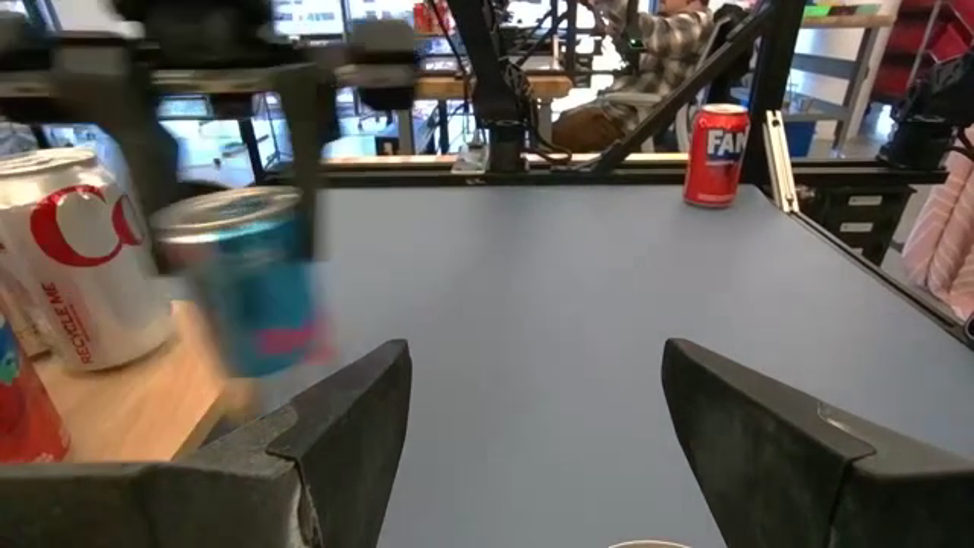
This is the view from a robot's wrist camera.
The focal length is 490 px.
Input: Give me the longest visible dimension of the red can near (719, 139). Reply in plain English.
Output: I'd guess 12.9 centimeters.
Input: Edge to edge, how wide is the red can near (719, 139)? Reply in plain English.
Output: Roughly 6.6 centimeters.
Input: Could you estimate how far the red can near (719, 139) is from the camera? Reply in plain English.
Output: It's about 61.8 centimeters away.
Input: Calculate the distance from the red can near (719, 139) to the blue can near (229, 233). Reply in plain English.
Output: About 60.0 centimeters.
